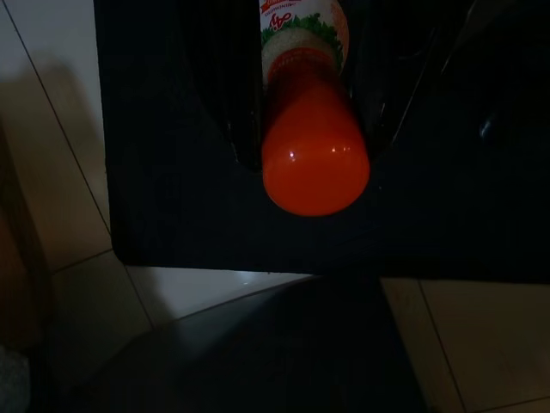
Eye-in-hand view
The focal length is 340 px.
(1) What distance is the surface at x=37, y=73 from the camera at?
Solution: 27.5 in
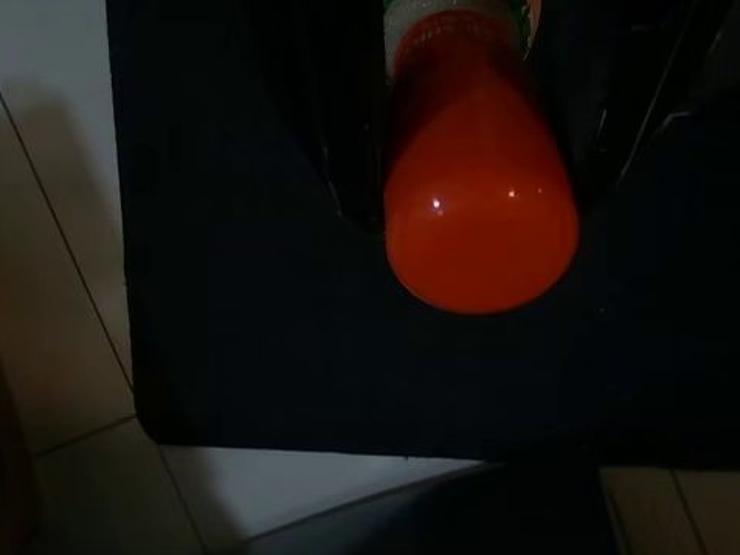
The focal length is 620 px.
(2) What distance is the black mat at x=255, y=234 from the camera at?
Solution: 28.7 in
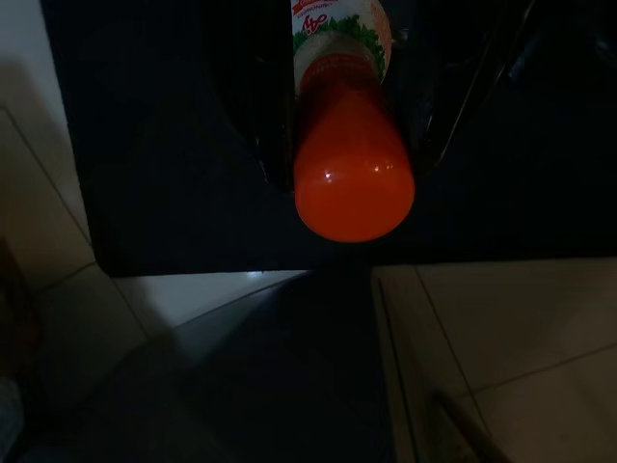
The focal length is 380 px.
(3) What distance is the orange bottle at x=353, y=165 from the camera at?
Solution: 2.8 in
